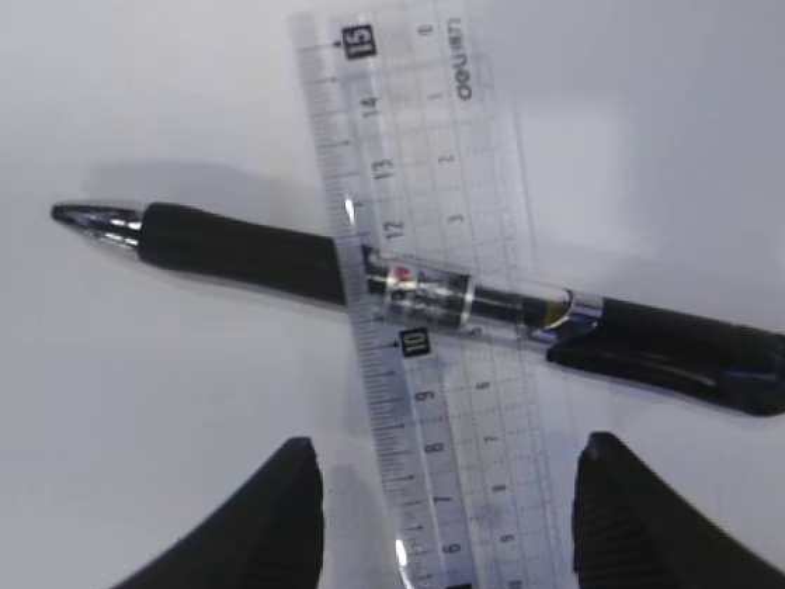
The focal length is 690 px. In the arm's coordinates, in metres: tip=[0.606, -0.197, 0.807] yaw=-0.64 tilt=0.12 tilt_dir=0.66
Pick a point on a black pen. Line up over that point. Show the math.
Black pen: pixel (253, 252)
Where the gripper would land: (442, 427)
Gap right in the picture ≈ -0.032 m
Gap up in the picture ≈ 0.035 m
Picture right, in the arm's axes = (cos(yaw), sin(yaw)) = (cos(-0.64), sin(-0.64)) = (0.802, -0.597)
Picture up, in the arm's axes = (-sin(yaw), cos(yaw)) = (0.597, 0.802)
Move = gap right × picture right + gap up × picture up = -0.032 × (0.802, -0.597) + 0.035 × (0.597, 0.802) = (-0.005, 0.047) m
New position = tip + move = (0.606, -0.197) + (-0.005, 0.047) = (0.601, -0.150) m
Distance to move = √((-0.005)² + 0.047²) = 0.047 m
Already lined up (within 0.02 m)? 0.047 ≥ 0.02, so no
